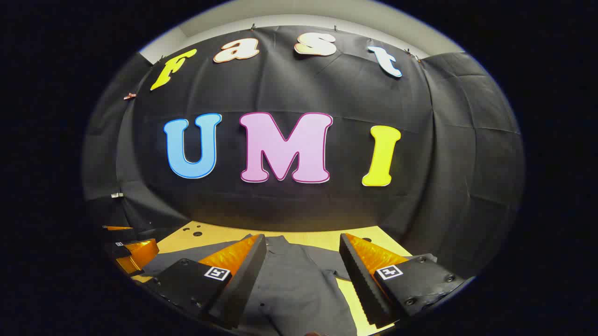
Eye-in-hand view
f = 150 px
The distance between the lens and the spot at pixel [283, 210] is 63.7 centimeters.
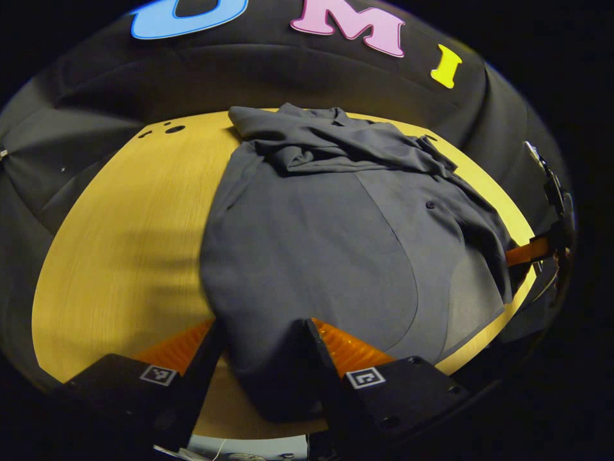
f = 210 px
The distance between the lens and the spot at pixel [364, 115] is 59.3 centimeters.
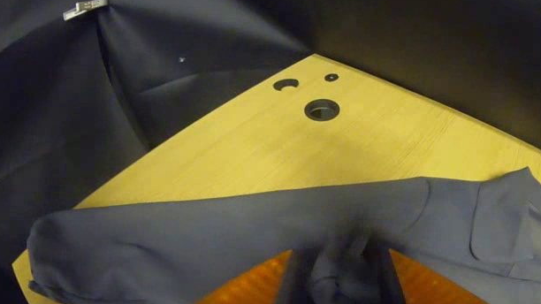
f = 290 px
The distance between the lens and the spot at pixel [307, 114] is 44.3 centimeters.
